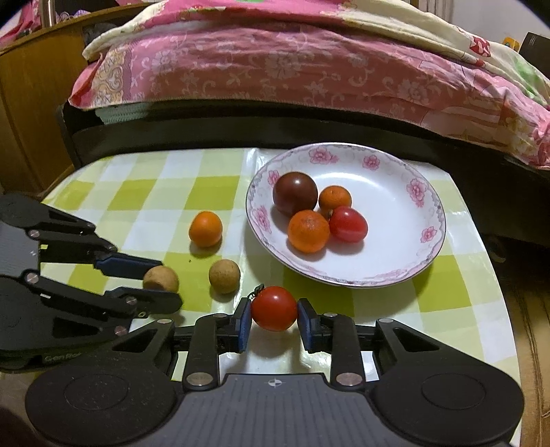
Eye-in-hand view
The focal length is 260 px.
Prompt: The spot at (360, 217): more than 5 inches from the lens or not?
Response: yep

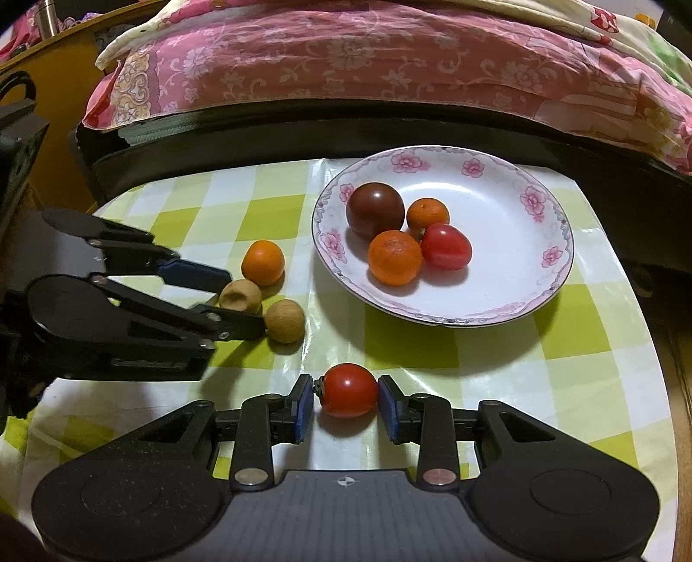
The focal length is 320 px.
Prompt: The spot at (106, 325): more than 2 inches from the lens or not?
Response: yep

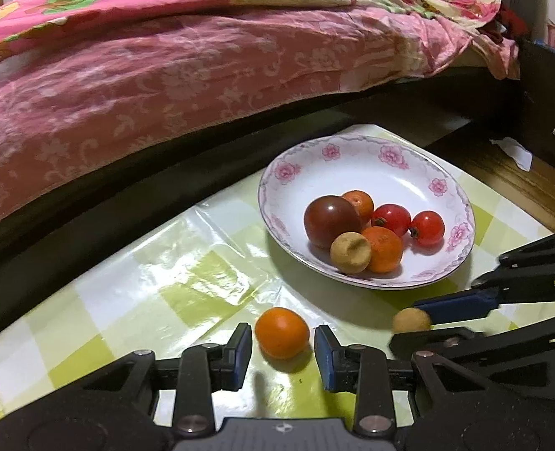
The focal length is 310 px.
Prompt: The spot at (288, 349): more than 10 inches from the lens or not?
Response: nope

